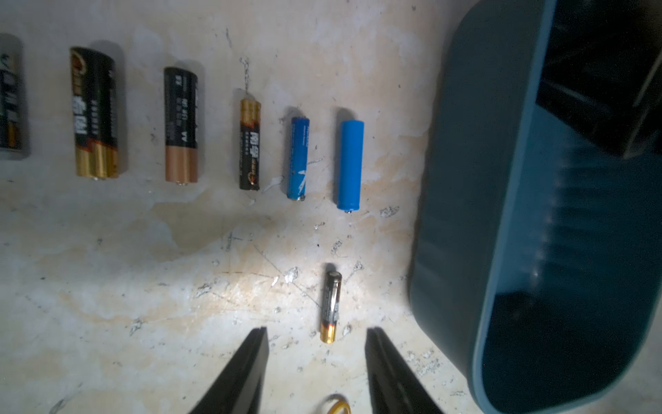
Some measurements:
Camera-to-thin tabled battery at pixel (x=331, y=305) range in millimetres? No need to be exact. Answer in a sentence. The thin tabled battery at pixel (x=331, y=305) sits about 147 mm away.
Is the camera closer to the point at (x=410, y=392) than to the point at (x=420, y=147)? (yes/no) yes
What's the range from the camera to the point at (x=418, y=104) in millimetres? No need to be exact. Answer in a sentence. It's 154 mm away.
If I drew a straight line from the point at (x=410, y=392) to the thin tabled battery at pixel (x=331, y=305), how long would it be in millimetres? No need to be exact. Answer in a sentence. It's about 87 mm.
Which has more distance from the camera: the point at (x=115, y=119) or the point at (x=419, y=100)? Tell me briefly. Farther: the point at (x=419, y=100)
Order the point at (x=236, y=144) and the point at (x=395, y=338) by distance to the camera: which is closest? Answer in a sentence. The point at (x=236, y=144) is closest.
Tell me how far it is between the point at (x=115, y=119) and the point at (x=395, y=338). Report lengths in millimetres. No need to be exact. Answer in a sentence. That's roughly 212 mm.
